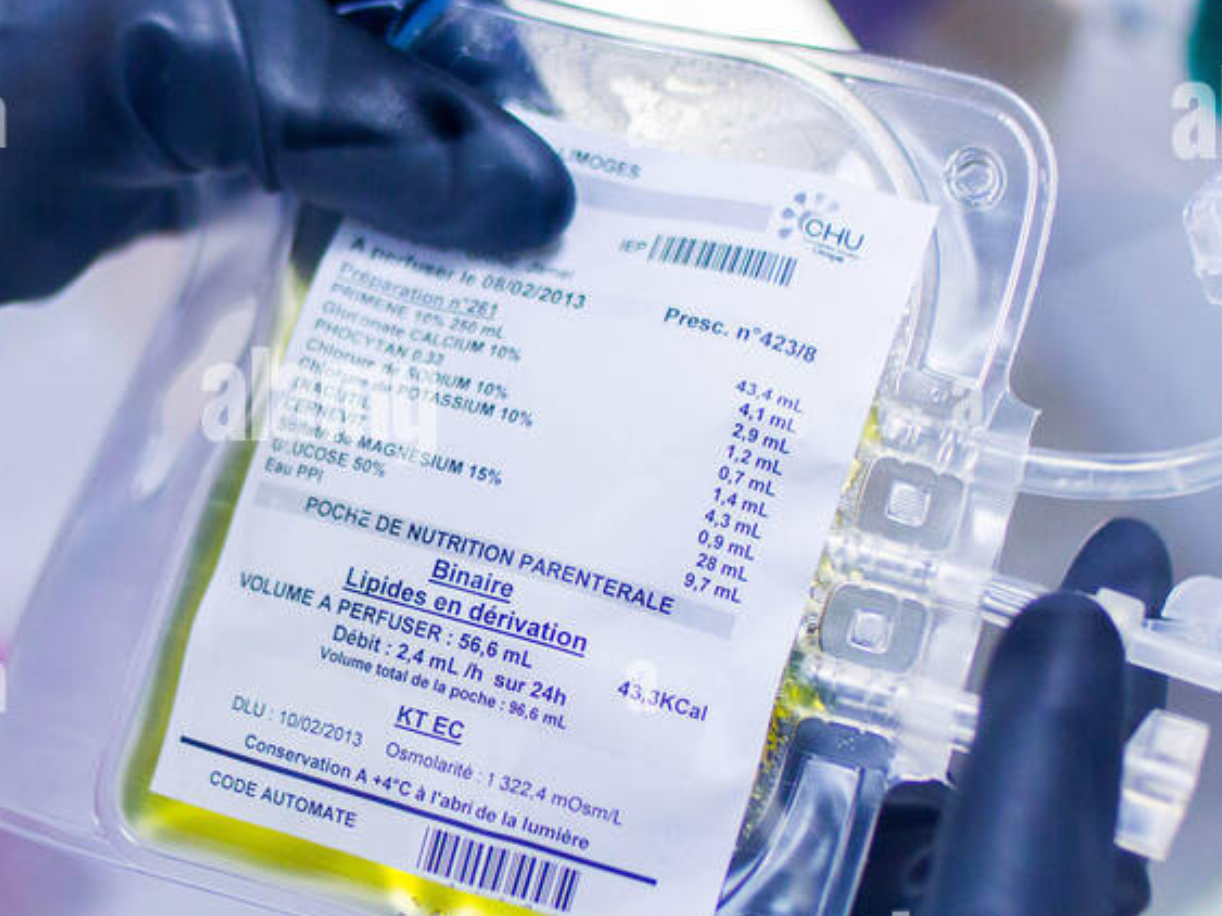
What's the z-distance of the white label on bag from the camera? I need it in centimetres. A rough figure will do.
Answer:
26 cm.
I need the width of the white label on bag. I need it in centimetres. A rough figure will do.
Answer:
10 cm.
